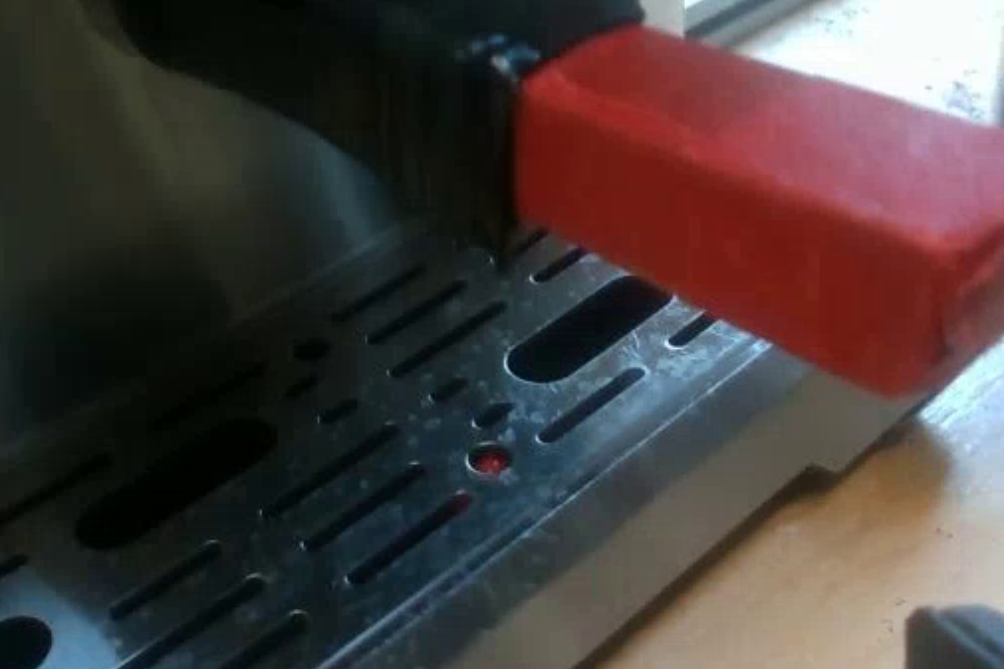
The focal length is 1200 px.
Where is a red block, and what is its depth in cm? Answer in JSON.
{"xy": [826, 213], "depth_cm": 9.8}
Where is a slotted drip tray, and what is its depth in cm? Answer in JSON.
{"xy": [191, 600], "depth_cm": 25.5}
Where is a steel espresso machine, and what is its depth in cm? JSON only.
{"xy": [191, 495], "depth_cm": 28.9}
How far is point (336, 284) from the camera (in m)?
0.345
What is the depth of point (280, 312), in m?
0.339
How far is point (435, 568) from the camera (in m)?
0.257
